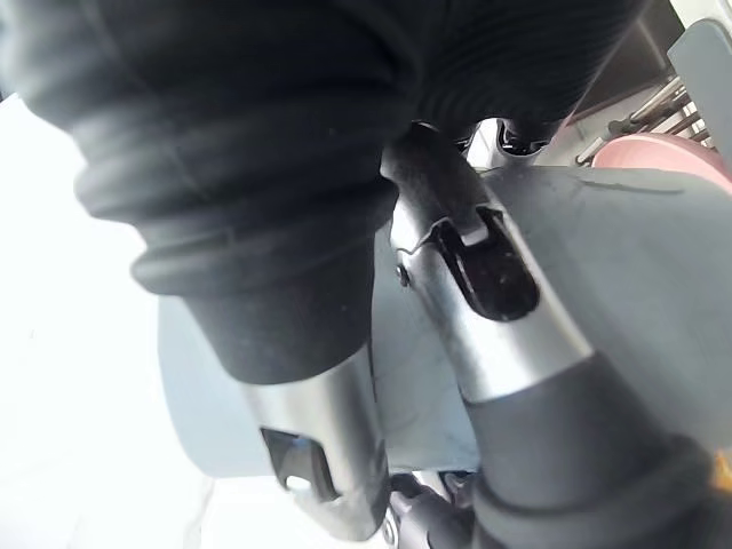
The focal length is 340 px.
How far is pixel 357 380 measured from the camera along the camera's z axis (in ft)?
0.249

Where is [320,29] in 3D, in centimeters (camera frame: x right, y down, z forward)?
(-0.5, -3.4, 4.5)

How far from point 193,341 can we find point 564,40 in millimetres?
106

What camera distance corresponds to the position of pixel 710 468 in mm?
62

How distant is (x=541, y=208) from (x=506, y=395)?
5.5cm

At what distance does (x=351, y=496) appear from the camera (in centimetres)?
8.2

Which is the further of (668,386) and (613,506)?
(668,386)

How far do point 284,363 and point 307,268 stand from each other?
2.2 centimetres

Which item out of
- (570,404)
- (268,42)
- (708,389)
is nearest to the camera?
(268,42)

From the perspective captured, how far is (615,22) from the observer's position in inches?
2.44

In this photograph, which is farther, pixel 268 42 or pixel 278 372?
pixel 278 372

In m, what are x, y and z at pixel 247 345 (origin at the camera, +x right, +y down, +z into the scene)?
(-0.021, 0.011, 0.068)

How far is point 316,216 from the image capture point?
0.055 meters

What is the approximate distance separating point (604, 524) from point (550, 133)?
9.8cm

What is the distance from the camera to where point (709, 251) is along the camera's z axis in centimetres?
9.5

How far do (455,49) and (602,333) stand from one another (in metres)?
0.081

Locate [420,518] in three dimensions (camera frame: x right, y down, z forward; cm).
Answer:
(2.5, 8.9, 13.4)

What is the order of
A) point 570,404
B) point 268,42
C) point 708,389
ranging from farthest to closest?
point 708,389, point 570,404, point 268,42

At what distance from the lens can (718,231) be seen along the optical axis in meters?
0.095

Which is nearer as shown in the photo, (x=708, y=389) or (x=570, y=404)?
(x=570, y=404)

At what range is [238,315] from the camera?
0.064 meters

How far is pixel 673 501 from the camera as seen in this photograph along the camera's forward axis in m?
0.061
